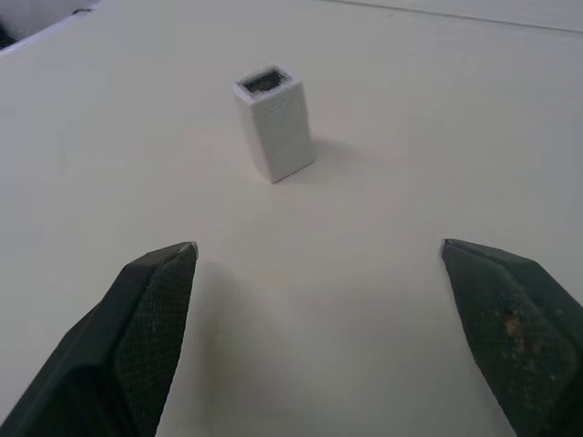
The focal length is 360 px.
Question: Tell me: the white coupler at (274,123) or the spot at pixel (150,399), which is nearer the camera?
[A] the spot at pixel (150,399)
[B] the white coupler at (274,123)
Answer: A

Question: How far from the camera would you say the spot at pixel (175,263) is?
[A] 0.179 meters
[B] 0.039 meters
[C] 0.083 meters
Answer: C

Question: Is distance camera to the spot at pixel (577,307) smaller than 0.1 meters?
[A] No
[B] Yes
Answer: B

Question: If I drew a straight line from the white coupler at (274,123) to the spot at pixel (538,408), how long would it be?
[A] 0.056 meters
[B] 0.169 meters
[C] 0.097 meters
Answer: C

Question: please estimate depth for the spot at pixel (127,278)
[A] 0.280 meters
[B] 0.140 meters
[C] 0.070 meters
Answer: C

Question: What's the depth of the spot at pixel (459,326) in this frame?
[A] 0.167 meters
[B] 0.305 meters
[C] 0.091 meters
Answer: C

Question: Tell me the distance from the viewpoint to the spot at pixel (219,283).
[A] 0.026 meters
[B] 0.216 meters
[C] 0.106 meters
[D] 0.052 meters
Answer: C

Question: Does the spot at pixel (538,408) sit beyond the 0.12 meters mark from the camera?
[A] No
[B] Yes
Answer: A

